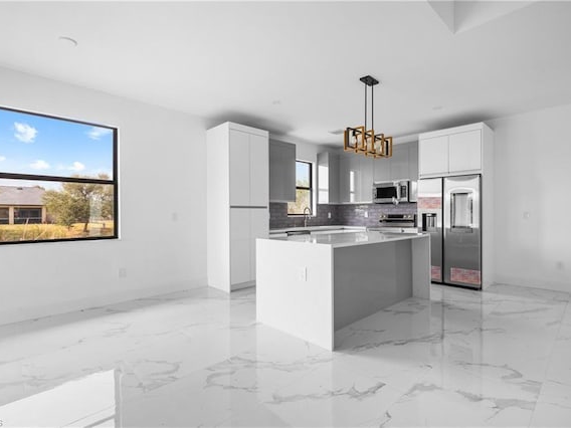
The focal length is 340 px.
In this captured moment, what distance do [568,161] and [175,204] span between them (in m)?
5.38

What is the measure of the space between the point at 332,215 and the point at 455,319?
4.19 m

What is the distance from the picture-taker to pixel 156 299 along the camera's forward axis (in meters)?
4.24

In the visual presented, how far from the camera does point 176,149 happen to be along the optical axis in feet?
15.4

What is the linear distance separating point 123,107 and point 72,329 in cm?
262

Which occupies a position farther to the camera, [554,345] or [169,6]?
[554,345]

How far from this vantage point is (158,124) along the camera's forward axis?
450 cm

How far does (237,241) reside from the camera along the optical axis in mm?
4758

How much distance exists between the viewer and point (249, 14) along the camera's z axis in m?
2.44

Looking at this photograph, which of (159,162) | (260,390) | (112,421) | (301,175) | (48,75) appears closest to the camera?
(112,421)

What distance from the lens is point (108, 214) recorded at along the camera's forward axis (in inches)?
163

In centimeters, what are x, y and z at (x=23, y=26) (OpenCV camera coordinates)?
(-204, -146, 258)

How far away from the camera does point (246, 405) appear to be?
1.90 meters

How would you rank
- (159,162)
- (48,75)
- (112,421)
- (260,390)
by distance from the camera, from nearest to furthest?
(112,421) → (260,390) → (48,75) → (159,162)

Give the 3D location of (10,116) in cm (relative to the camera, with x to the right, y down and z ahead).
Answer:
(-282, -100, 340)

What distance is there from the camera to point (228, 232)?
4658 millimetres

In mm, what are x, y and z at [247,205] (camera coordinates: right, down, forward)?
(-550, -123, 4873)

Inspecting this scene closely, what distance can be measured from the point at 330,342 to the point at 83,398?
5.58 feet

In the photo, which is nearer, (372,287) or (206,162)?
(372,287)

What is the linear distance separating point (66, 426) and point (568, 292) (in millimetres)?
5686

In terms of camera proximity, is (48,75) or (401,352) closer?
(401,352)

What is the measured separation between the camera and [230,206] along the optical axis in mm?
4666

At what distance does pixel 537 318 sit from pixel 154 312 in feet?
13.2
